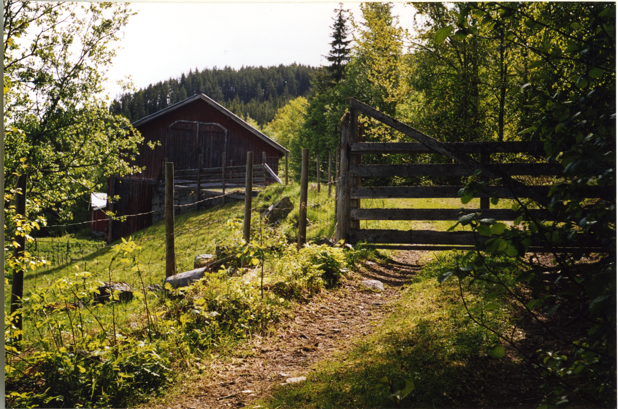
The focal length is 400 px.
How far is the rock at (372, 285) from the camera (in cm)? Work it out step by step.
Opposite edges: (360, 282), (384, 286)
Actual span ≈ 35.2 cm
Apparent span = √((384 − 360)² + (286 − 282)²) = 24 px
Depth = focal length × actual span ÷ apparent span = 400 × 35.2 ÷ 24 = 586.7 cm
